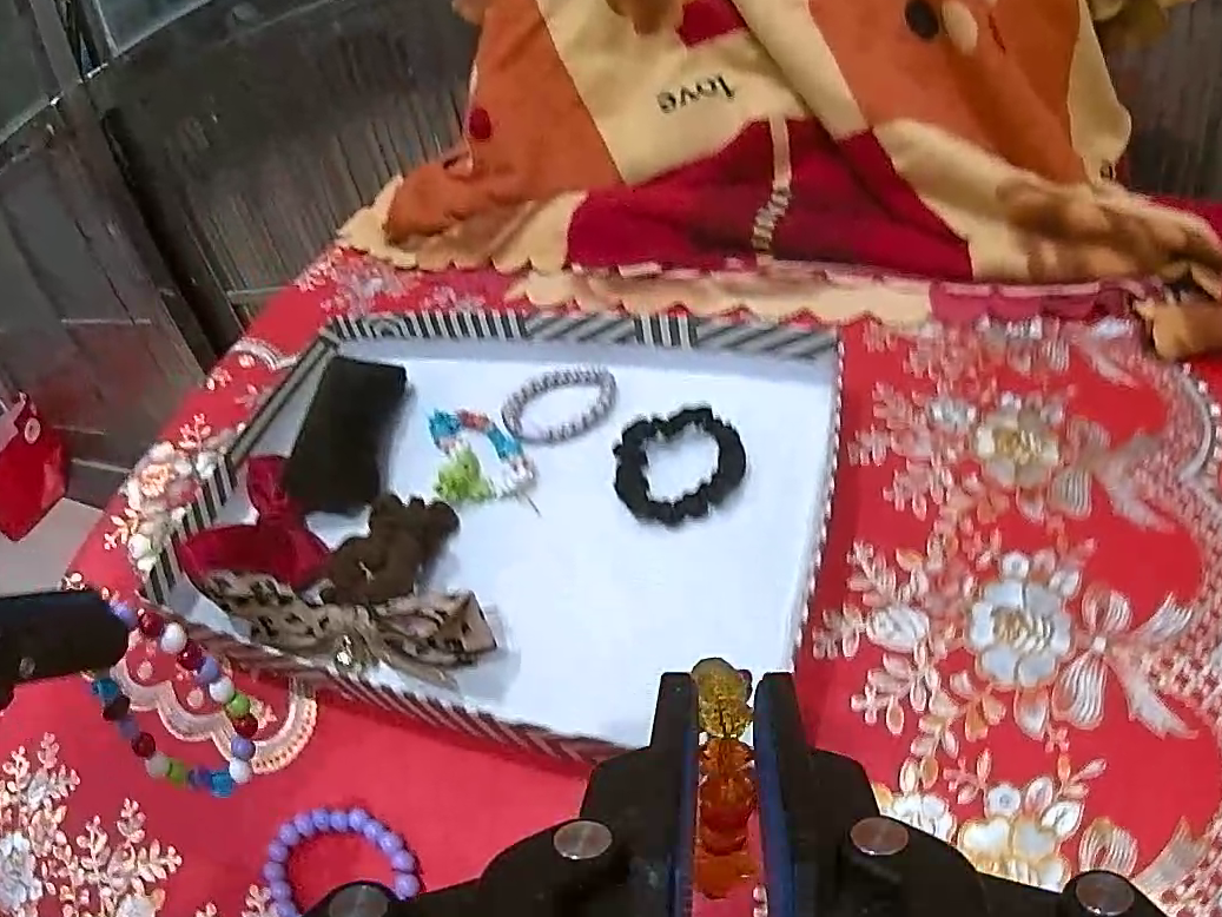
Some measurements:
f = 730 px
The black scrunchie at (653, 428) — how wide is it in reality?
My estimate is 0.063 m.
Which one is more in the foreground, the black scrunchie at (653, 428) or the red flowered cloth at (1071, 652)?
Going with the red flowered cloth.
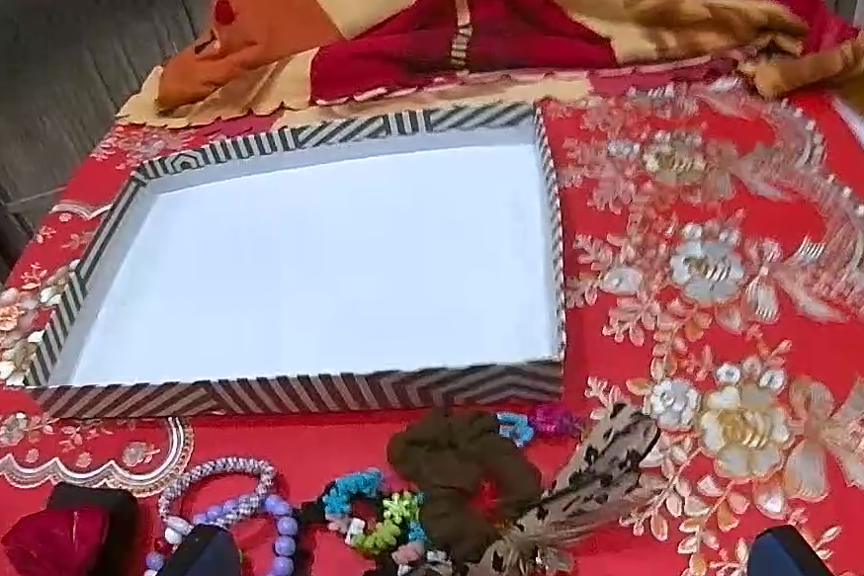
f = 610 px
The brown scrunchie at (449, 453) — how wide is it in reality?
My estimate is 0.048 m.
